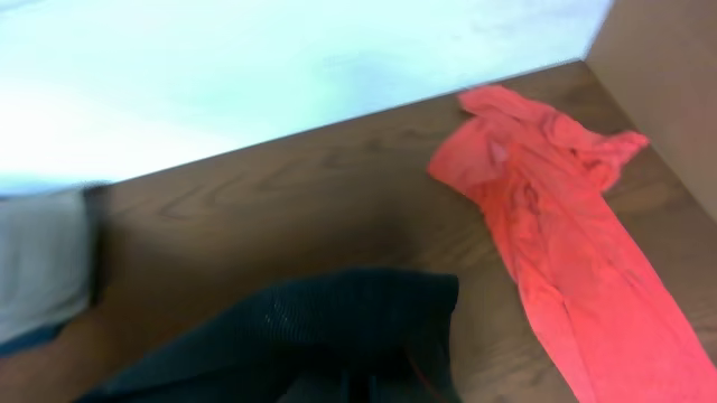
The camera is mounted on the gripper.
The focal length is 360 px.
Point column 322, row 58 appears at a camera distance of 58.3 cm.
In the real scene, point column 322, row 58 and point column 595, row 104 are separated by 50.0 cm, point to point.
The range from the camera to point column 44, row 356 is 59.5 cm.
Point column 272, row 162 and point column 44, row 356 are 49.7 cm apart.
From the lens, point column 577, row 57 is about 71.2 cm away.
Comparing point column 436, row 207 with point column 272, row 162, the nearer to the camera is point column 436, row 207.
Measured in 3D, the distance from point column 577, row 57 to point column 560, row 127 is 19.8 cm.
